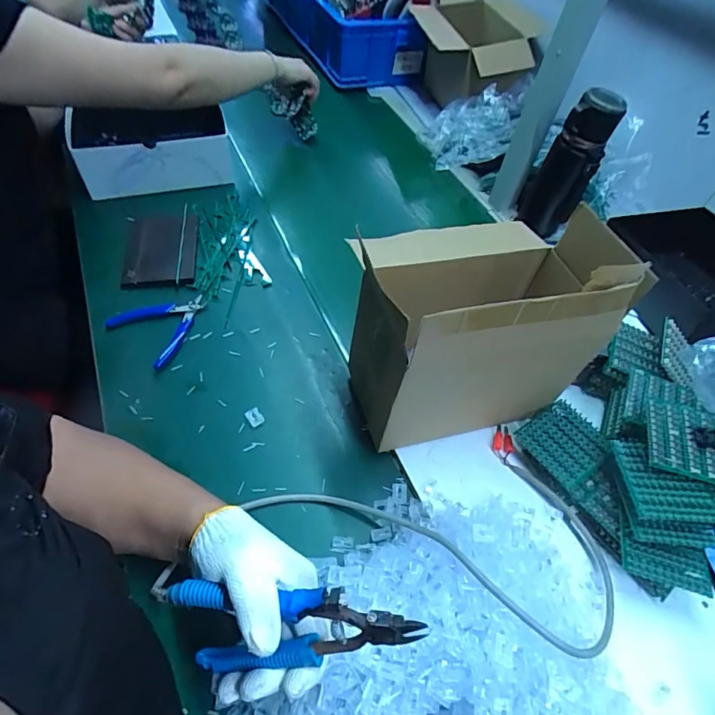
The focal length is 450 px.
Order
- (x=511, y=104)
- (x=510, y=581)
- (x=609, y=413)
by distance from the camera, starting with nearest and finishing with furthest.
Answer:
(x=510, y=581) → (x=609, y=413) → (x=511, y=104)

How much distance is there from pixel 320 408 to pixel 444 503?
0.182 metres

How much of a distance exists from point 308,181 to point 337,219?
0.101 m

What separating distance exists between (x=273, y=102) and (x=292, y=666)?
90.8 centimetres

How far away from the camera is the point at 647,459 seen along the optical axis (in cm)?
46.8

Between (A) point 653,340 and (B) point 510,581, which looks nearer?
(B) point 510,581

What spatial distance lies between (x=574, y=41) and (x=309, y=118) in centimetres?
47.4

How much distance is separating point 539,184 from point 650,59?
22.7 cm

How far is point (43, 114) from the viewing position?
0.674m

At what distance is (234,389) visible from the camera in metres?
0.555

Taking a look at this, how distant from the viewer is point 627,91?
752mm

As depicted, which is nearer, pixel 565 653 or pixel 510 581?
pixel 565 653

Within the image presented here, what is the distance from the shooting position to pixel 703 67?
0.715m

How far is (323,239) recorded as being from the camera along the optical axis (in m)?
1.075

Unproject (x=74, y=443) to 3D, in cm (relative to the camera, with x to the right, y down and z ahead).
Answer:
(-26.6, 8.1, 42.7)

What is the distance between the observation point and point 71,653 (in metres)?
0.253

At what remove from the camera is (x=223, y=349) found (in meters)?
0.590

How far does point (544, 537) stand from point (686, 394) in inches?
9.42

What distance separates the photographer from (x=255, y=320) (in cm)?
62.2

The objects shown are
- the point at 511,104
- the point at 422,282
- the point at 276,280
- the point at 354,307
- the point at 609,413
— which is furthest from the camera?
the point at 354,307

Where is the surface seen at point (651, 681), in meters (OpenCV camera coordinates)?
(0.265, 0.292, 0.409)

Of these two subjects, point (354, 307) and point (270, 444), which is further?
point (354, 307)

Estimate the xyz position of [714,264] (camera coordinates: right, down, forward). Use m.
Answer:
(0.666, -0.173, 0.846)
